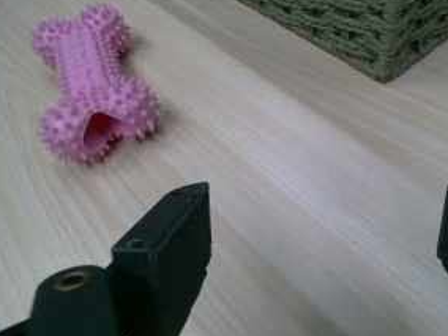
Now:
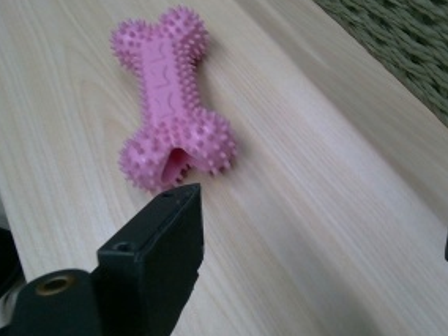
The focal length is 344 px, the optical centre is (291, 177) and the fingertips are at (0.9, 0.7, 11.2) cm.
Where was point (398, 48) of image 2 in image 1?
[301, 9]
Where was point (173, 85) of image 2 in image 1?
[92, 63]
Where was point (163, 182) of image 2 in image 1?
[87, 148]
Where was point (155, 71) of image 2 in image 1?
[74, 55]
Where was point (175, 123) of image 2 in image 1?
[95, 91]
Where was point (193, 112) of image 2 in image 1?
[111, 79]
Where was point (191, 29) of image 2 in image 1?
[110, 20]
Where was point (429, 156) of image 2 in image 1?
[344, 95]
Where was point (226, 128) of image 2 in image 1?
[145, 89]
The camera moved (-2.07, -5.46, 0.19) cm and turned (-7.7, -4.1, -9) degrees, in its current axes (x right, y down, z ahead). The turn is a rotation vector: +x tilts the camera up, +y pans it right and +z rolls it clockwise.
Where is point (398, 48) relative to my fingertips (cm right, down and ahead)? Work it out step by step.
In image 1: (301, 9)
Lens distortion: small
Without the rotation = (301, 9) rotated by (7.7, 4.1, 9) degrees = (360, -48)
Shift in y = -48 - 48 = -96 px
Pixels from centre = -48 - 177 = -225 px
Depth = (focal length * move down - pixels from centre * move ahead) / shift = (344 * (-5.46) - (-225) * 0.19) / (-96) = (-1878.24 - (-42.75)) / (-96) = -1835.49 / (-96) = 19.1 cm
Right of the camera = (x - centre x) * depth / focal length = (398 - 291) * 19.1 / 344 = 5.9 cm
Down from the camera = (y - centre y) * depth / focal length = (48 - 177) * 19.1 / 344 = -7.2 cm
Offset = (right, down, depth) - fingertips = (5.9, -7.2, 19.1) - (0.9, 0.7, 11.2) = (5.0, -7.9, 7.9) cm
Is that point where the fingertips would close? no
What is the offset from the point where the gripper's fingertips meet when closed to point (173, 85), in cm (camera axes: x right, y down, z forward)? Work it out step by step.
In image 1: (92, 63)
Lens distortion: small
Without the rotation = (92, 63) rotated by (7.7, 4.1, 9) degrees = (137, -15)
Shift in y = -15 - 85 = -100 px
Pixels from centre = -15 - 177 = -192 px
Depth = (focal length * move down - pixels from centre * move ahead) / shift = (344 * (-5.46) - (-192) * 0.19) / (-100) = (-1878.24 - (-36.48)) / (-100) = -1841.76 / (-100) = 18.4 cm
Right of the camera = (x - centre x) * depth / focal length = (173 - 291) * 18.4 / 344 = -6.3 cm
Down from the camera = (y - centre y) * depth / focal length = (85 - 177) * 18.4 / 344 = -4.9 cm
Offset = (right, down, depth) - fingertips = (-6.3, -4.9, 18.4) - (0.9, 0.7, 11.2) = (-7.2, -5.6, 7.2) cm
Is that point where the fingertips would close? no
